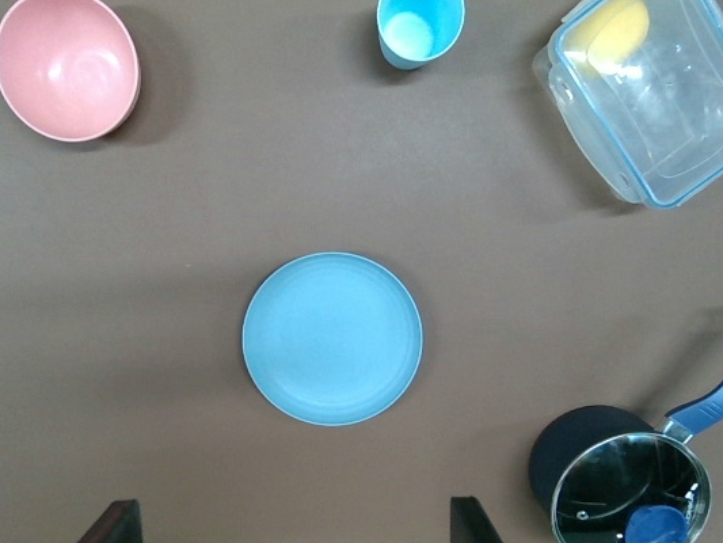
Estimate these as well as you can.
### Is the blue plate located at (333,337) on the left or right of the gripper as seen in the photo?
right

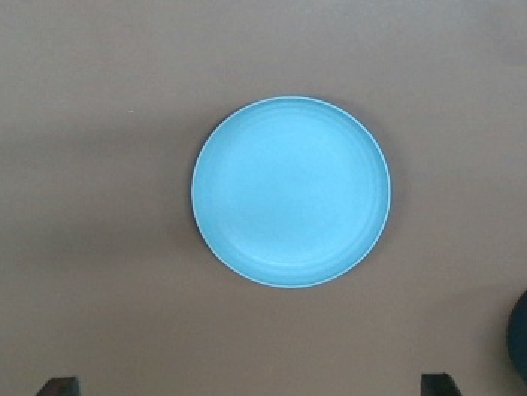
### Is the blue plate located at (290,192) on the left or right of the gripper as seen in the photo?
right

